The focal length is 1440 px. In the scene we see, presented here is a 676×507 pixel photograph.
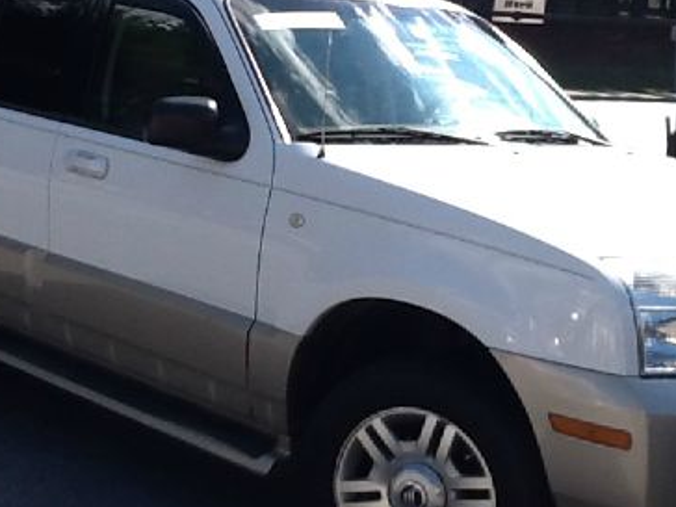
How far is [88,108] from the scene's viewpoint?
534 centimetres

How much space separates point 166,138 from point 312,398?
3.14 feet

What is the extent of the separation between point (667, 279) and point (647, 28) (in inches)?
1983

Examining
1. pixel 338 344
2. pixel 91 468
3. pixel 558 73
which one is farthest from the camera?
pixel 558 73

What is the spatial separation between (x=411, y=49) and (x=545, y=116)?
593 mm

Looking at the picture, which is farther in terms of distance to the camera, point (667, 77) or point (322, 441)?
point (667, 77)

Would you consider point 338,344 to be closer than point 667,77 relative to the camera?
Yes

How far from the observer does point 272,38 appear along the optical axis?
16.1ft

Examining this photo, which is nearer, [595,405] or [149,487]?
[595,405]

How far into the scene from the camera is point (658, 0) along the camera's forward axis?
5815 cm

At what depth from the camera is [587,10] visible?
56.6 metres

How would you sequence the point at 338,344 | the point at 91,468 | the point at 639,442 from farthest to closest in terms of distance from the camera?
the point at 91,468 > the point at 338,344 > the point at 639,442

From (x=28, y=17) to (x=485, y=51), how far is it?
6.06 feet

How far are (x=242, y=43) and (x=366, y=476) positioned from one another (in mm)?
1535

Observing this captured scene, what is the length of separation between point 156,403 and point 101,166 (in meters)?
0.87

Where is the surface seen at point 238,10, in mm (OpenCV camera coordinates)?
(-345, -844, 4979)

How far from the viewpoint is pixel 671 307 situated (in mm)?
3799

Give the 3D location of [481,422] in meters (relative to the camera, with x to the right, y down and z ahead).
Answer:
(0.40, 0.47, 3.99)

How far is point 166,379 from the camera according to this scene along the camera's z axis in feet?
16.2

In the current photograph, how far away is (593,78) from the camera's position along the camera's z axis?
4888 centimetres

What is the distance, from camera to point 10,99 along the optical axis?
569cm

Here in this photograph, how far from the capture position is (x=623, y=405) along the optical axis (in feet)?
12.2

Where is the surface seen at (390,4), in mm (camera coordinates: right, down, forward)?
(199, -939, 5431)
